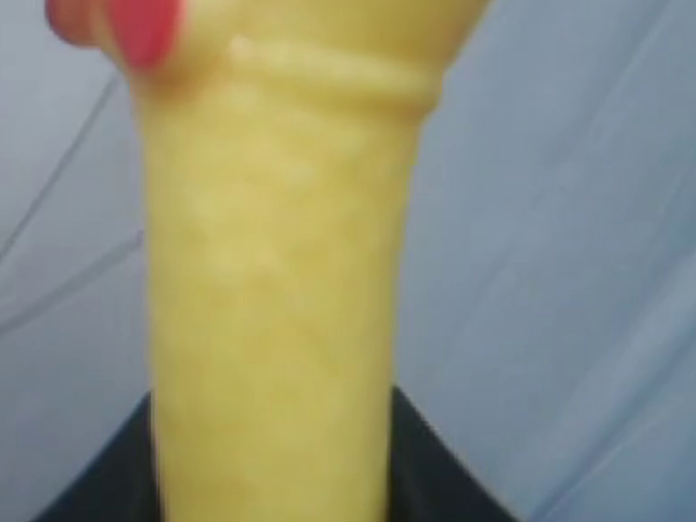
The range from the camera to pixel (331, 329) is 7.9 centimetres.
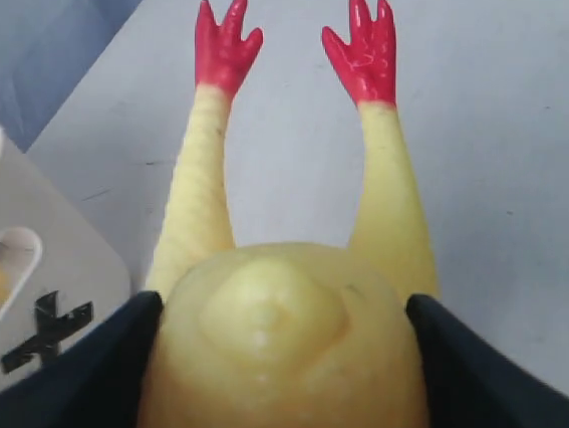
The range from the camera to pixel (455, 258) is 30.0 centimetres.
